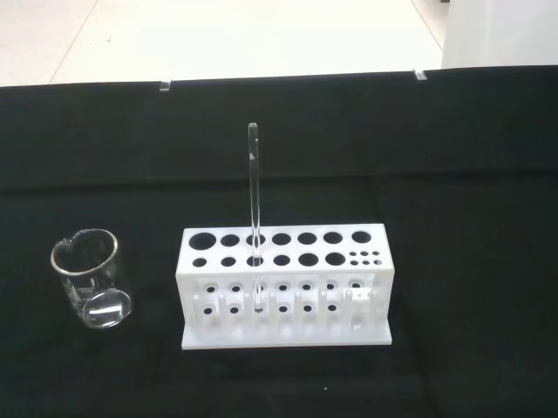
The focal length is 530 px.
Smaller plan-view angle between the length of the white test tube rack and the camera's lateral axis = 1°
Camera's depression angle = 41°
